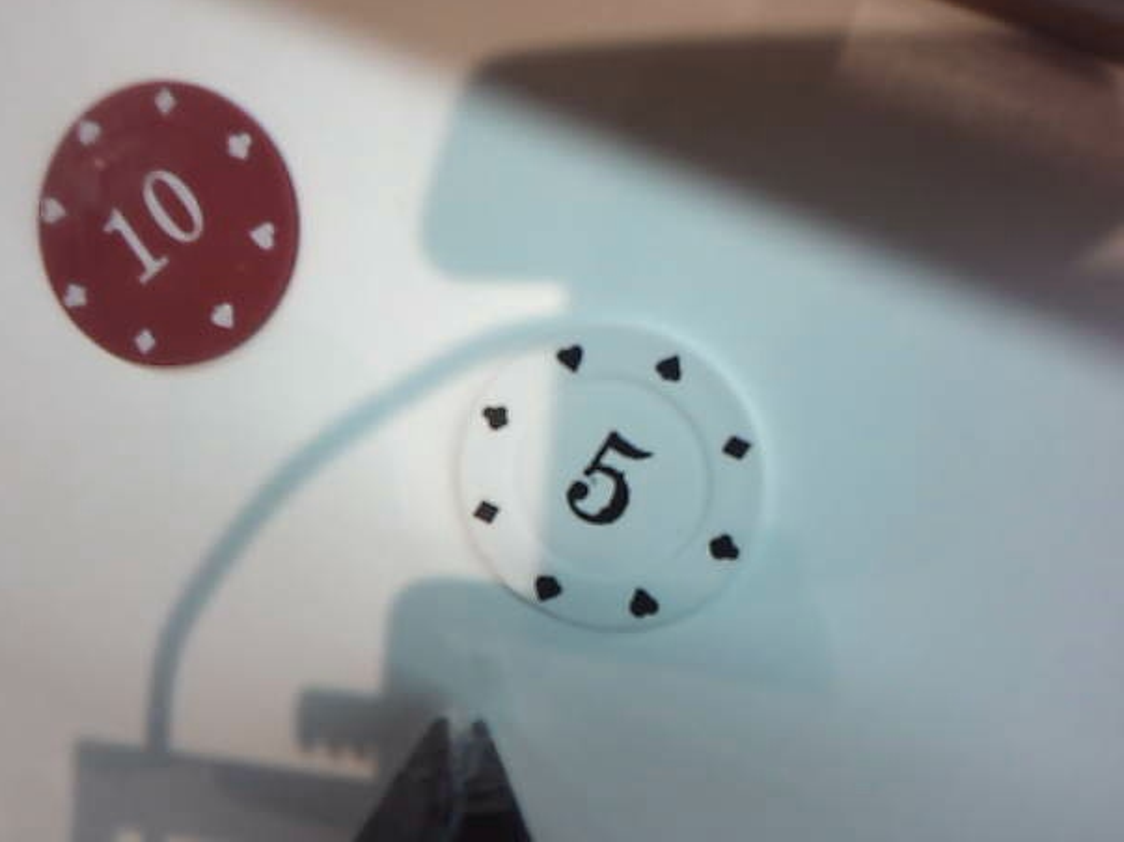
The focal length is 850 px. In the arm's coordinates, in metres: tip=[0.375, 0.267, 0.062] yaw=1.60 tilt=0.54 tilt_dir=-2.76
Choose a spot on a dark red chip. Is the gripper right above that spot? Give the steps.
Dark red chip: at (168, 217)
Where the gripper would land: (499, 667)
Offset right in the image ~ -0.045 m
Offset up in the image ~ 0.059 m
Image right, in the arm's axes = (cos(yaw), sin(yaw)) = (cos(1.60), sin(1.60)) = (-0.029, 1.000)
Image up, in the arm's axes = (-sin(yaw), cos(yaw)) = (-1.000, -0.029)
Move = offset right * image right + offset up * image up = -0.045 * (-0.029, 1.000) + 0.059 * (-1.000, -0.029) = (-0.058, -0.047) m
Goal = tip + move = (0.375, 0.267) + (-0.058, -0.047) = (0.317, 0.220) m
Length of the move = sqrt((-0.058)**2 + (-0.047)**2) = 0.075 m
Lined up (within 0.02 m)? 0.075 >= 0.02, so no
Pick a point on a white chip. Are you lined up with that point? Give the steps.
White chip: at (612, 487)
Where the gripper would land: (499, 667)
Offset right in the image ~ 0.015 m
Offset up in the image ~ 0.025 m
Image right, in the arm's axes = (cos(yaw), sin(yaw)) = (cos(1.60), sin(1.60)) = (-0.029, 1.000)
Image up, in the arm's axes = (-sin(yaw), cos(yaw)) = (-1.000, -0.029)
Move = offset right * image right + offset up * image up = 0.015 * (-0.029, 1.000) + 0.025 * (-1.000, -0.029) = (-0.025, 0.014) m
Goal = tip + move = (0.375, 0.267) + (-0.025, 0.014) = (0.350, 0.281) m
Length of the move = sqrt((-0.025)**2 + 0.014**2) = 0.029 m
Lined up (within 0.02 m)? 0.029 >= 0.02, so no
